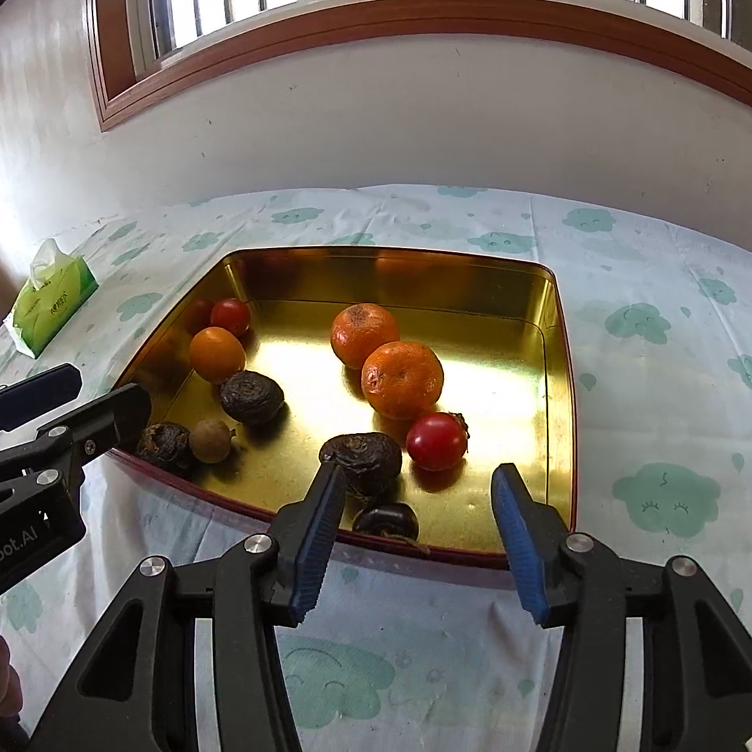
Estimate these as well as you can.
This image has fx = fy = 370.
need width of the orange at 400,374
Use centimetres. 4.2 centimetres
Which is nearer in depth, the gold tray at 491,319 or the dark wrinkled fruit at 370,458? The dark wrinkled fruit
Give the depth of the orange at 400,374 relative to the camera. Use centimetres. 18.3 centimetres
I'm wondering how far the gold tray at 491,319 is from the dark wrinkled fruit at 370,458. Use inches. 5.6 inches
